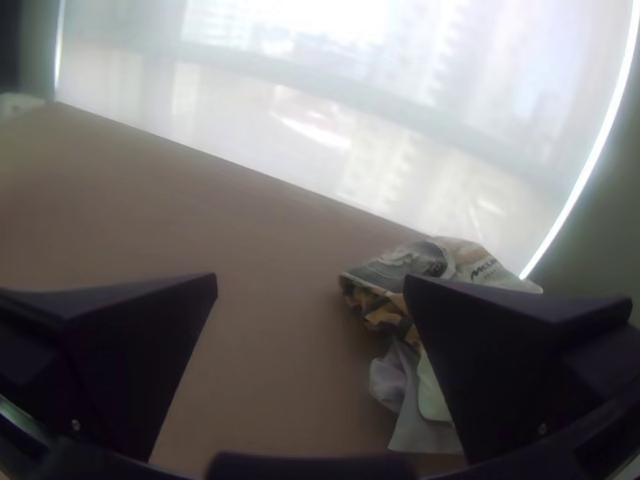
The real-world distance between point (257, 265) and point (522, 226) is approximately 64.5 centimetres.
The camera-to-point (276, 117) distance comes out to 60.5 centimetres.
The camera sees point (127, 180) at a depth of 37.8 centimetres.
